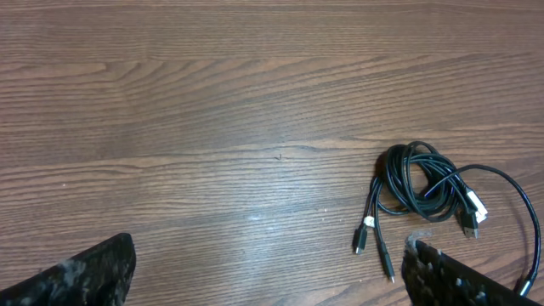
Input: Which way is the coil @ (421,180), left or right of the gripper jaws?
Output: right
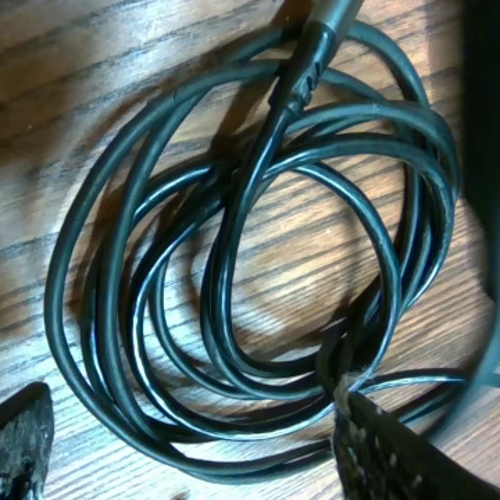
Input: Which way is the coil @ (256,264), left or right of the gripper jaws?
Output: right
